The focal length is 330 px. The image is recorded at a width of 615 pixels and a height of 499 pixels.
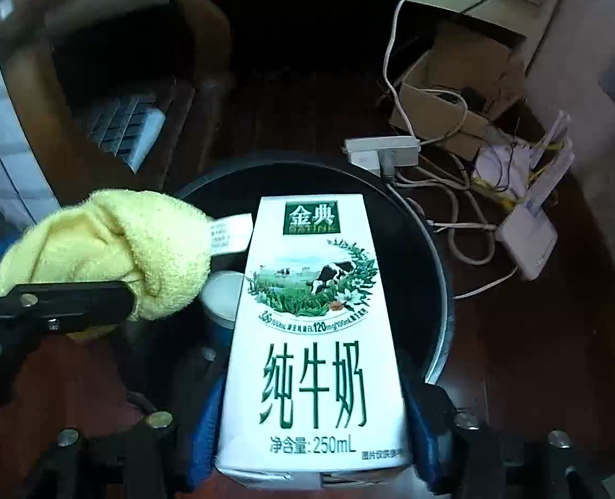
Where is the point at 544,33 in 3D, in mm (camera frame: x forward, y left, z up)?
(535, -583, 554)

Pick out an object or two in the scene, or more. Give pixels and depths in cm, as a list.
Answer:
- black bin (437, 276): 21.8 cm
- wooden floor (551, 330): 44.4 cm
- cardboard box (459, 77): 69.7 cm
- power strip (383, 152): 55.7 cm
- milk carton (313, 330): 10.3 cm

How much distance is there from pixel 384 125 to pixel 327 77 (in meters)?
0.236

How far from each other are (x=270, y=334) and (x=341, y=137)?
61.6 cm

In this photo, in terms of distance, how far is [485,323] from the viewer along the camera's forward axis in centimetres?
45.3

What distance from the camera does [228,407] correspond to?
84 millimetres

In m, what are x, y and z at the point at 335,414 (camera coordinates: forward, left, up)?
(0.081, -0.007, -0.044)

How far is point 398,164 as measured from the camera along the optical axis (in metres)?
0.572

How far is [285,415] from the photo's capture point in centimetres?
8.1

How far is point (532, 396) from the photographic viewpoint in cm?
38.9

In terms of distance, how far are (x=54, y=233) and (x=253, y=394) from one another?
0.324ft

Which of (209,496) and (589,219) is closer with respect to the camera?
(209,496)

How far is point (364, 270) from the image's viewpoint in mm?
123

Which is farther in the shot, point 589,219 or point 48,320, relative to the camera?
point 589,219

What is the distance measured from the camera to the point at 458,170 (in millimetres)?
605

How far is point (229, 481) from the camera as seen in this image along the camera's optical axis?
335mm

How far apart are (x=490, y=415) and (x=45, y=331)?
505 millimetres

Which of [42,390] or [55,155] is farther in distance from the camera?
[42,390]
